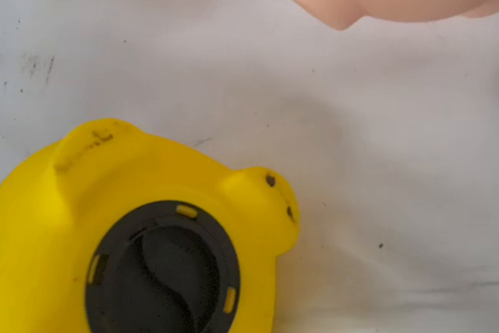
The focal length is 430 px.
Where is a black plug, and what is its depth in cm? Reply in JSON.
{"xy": [164, 285], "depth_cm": 12.5}
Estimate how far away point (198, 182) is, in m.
0.135
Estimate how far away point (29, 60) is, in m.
0.324
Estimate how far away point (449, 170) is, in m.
0.146
